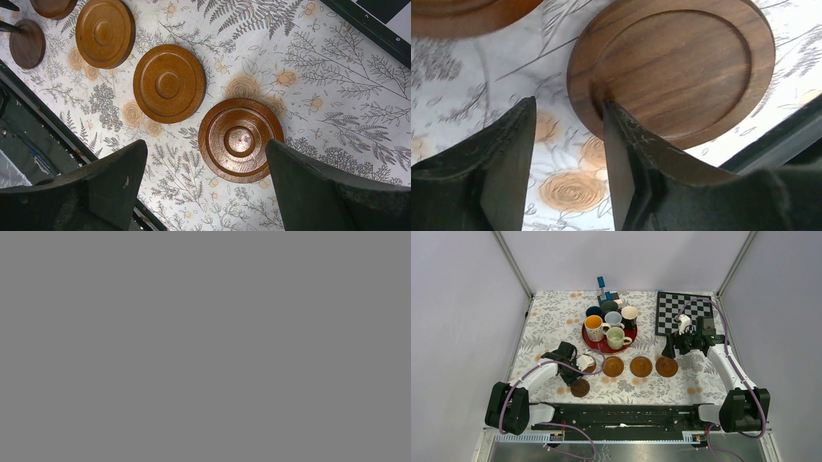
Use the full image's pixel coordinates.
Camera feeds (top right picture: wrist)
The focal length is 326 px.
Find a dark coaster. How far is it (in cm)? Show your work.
Location: (671, 62)
Endpoints: (573, 49), (771, 75)
Size in the image = sqrt((771 - 573)^2 + (75 - 49)^2) = 200 px
Actual size: about 8.8 cm
Depth = focal length * actual size / size in the image = 326 * 8.8 / 200 = 14.3 cm
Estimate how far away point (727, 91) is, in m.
0.147
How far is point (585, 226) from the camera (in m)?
0.216
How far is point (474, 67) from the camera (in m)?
0.146
